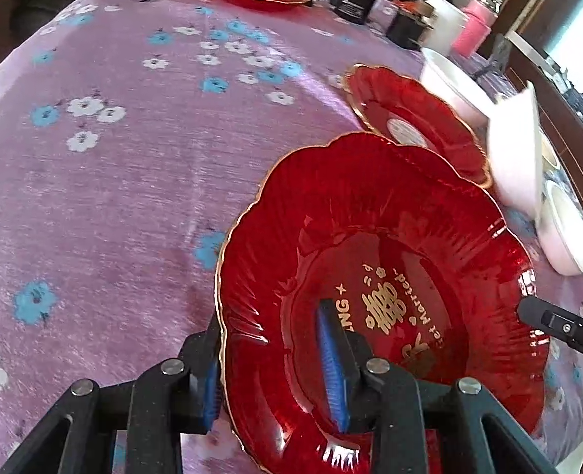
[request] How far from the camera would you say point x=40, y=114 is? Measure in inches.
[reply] roughly 5.8 inches
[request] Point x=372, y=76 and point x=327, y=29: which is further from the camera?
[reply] point x=327, y=29
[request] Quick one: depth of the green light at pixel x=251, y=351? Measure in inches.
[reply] not in this picture
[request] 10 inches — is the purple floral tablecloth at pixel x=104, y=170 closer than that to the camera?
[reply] yes
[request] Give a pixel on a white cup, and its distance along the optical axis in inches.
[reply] x=445, y=25, 15.4 inches
